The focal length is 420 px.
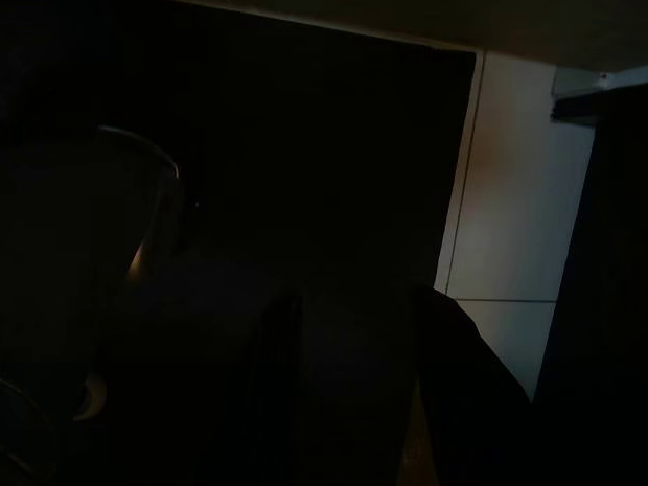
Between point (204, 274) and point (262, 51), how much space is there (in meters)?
0.297

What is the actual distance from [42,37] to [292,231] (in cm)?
37.0

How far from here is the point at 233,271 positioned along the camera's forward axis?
0.572 m

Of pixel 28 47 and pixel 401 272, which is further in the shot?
pixel 401 272

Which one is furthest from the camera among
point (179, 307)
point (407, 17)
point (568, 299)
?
point (568, 299)

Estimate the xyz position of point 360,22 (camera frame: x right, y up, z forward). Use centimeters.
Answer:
(4.3, 26.6, 50.9)

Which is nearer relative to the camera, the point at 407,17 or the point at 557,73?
the point at 407,17

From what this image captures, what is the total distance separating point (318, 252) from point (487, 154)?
0.989 feet

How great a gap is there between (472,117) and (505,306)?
318 mm

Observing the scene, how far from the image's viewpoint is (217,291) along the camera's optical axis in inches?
22.54

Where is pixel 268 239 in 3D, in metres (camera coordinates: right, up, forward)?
(-0.076, 0.004, 0.574)

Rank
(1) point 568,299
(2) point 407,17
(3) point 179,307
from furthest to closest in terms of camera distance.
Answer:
1. (1) point 568,299
2. (3) point 179,307
3. (2) point 407,17

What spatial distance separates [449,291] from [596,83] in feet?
1.183

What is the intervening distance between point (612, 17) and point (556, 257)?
0.412 metres

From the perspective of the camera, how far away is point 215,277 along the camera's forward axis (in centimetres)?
56.8

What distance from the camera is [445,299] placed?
9.7 centimetres

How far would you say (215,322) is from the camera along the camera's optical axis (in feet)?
1.902

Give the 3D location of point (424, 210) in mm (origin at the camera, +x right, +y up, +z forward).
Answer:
(147, 47, 621)

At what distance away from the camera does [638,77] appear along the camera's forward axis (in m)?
0.542

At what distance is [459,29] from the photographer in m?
0.496

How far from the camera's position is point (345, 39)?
552mm

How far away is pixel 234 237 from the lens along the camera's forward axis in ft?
1.851
